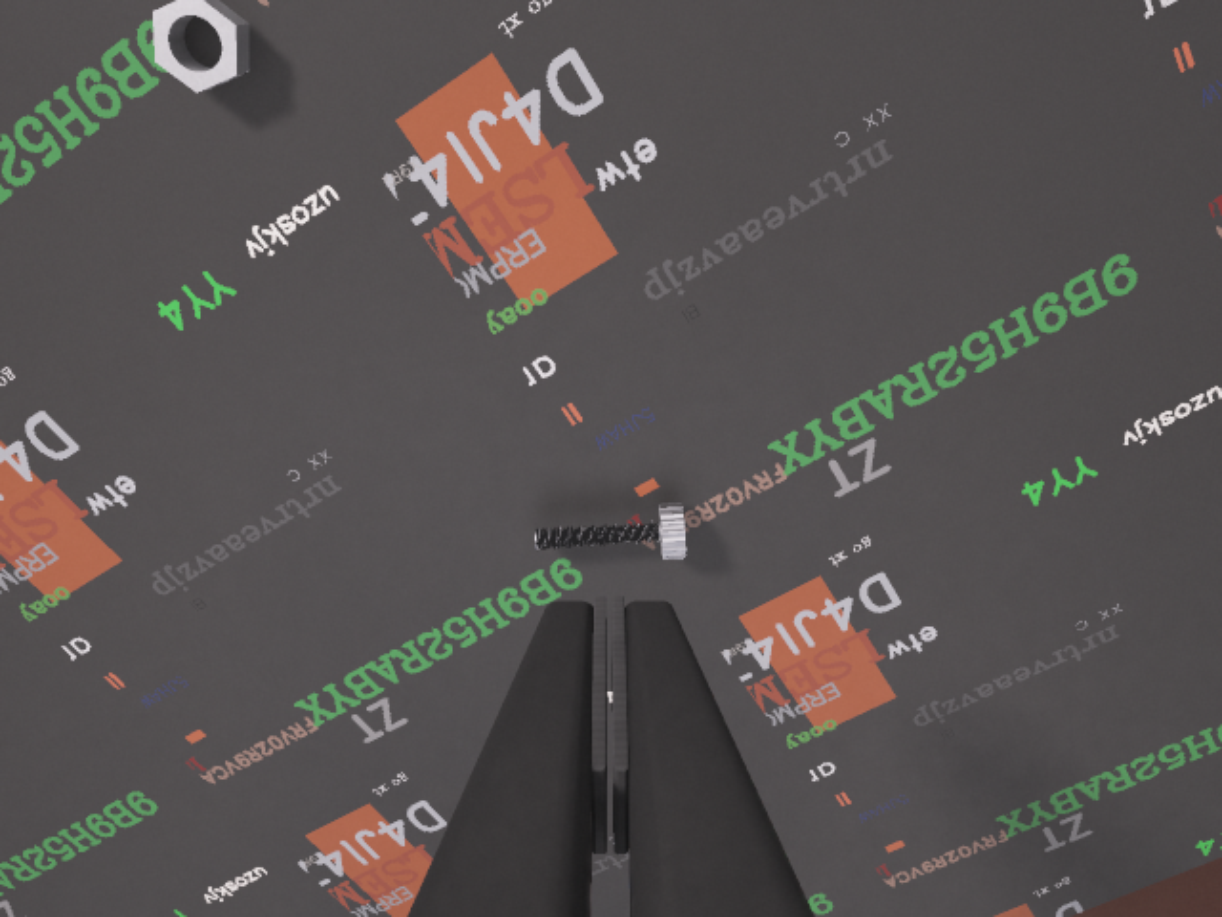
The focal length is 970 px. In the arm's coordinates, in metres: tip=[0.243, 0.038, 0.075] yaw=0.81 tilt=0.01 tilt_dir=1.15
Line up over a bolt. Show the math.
Bolt: at (625, 533)
Where the gripper would land: (602, 390)
Error right in the image ≈ 0.006 m
Error up in the image ≈ -0.035 m
Image right, in the arm's axes = (cos(yaw), sin(yaw)) = (cos(0.81), sin(0.81)) = (0.689, 0.724)
Image up, in the arm's axes = (-sin(yaw), cos(yaw)) = (-0.724, 0.689)
Move = error right × image right + error up × image up = 0.006 × (0.689, 0.724) + (-0.035) × (-0.724, 0.689) = (0.029, -0.020) m
New position = tip + move = (0.243, 0.038) + (0.029, -0.020) = (0.272, 0.018) m
Length of the move = √(0.029² + (-0.020)²) = 0.035 m
Lined up already (within 0.02 m)? 0.035 ≥ 0.02, so no
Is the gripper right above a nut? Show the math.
Nut: at (178, 52)
Where the gripper would land: (602, 390)
Error right in the image ≈ -0.086 m
Error up in the image ≈ 0.077 m
Image right, in the arm's axes = (cos(yaw), sin(yaw)) = (cos(0.81), sin(0.81)) = (0.689, 0.724)
Image up, in the arm's axes = (-sin(yaw), cos(yaw)) = (-0.724, 0.689)
Move = error right × image right + error up × image up = -0.086 × (0.689, 0.724) + 0.077 × (-0.724, 0.689) = (-0.115, -0.009) m
New position = tip + move = (0.243, 0.038) + (-0.115, -0.009) = (0.128, 0.029) m
Length of the move = √((-0.115)² + (-0.009)²) = 0.115 m
Lined up (within 0.02 m)? 0.115 ≥ 0.02, so no
